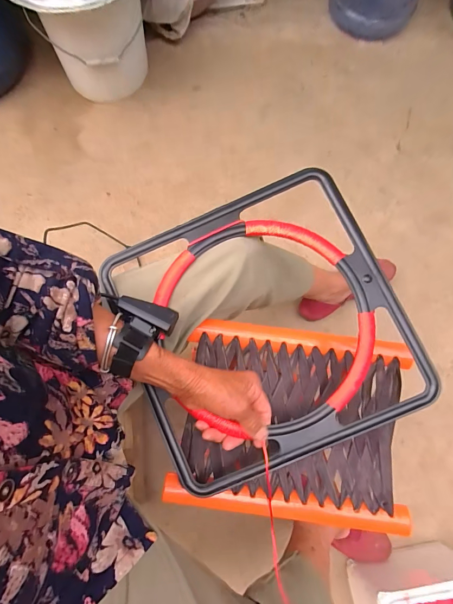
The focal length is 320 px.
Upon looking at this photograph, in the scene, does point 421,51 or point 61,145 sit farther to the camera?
point 421,51

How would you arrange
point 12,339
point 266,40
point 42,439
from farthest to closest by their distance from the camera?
point 266,40 > point 12,339 > point 42,439

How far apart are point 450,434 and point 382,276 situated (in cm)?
60.5

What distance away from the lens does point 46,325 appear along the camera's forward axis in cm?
29.7

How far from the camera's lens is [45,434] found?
26.5 centimetres

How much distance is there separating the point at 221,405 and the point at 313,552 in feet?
1.177

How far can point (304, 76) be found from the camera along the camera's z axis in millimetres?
988

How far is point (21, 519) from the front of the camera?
199 mm

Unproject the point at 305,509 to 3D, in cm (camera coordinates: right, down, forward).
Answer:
(9.9, 27.8, 40.1)

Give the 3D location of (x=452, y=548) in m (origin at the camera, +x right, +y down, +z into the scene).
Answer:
(0.476, 0.540, 0.673)

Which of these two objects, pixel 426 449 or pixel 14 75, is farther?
pixel 14 75

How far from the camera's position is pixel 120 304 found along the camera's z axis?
0.365m

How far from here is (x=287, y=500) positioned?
0.394 metres

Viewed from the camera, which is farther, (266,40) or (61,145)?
(266,40)

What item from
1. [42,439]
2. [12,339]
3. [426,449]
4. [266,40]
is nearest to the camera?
[42,439]

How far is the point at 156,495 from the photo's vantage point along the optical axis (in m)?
0.664

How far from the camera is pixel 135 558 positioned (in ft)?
1.074

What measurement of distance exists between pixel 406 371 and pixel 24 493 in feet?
1.561

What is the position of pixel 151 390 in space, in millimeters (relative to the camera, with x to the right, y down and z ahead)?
(-96, 113, 372)

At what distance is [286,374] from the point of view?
0.450 meters

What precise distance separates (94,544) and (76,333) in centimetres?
23.8

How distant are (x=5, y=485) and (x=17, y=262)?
0.190 meters

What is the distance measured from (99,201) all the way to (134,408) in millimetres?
543
